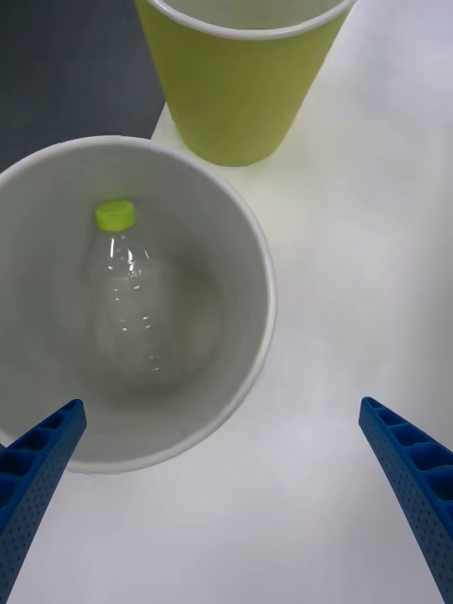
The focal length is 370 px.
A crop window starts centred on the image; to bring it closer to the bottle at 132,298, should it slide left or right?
left
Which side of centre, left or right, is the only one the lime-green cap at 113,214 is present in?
left
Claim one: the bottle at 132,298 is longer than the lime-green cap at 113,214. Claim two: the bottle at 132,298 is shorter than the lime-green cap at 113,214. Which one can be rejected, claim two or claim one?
claim two
